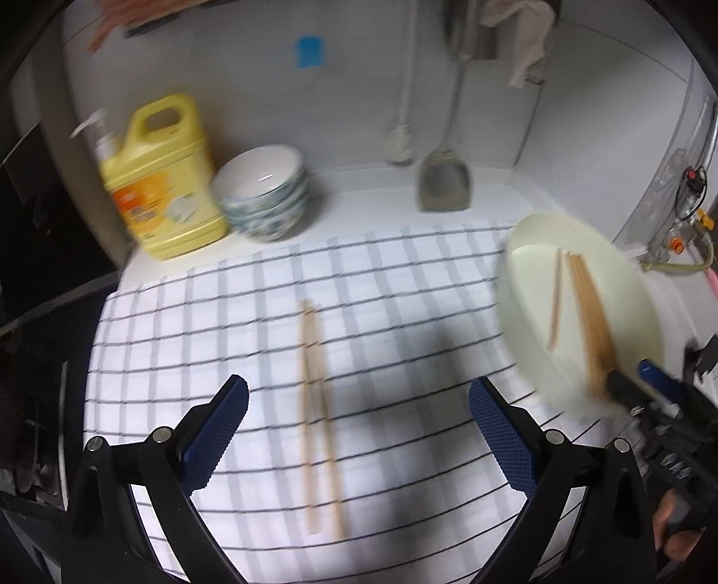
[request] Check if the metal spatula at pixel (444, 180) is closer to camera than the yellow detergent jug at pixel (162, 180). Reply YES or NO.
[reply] NO
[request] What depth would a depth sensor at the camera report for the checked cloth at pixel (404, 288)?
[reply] 0.317 metres
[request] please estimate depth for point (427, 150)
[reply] 0.396 metres
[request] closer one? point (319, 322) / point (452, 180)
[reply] point (319, 322)
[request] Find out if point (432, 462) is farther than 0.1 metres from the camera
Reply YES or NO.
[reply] YES
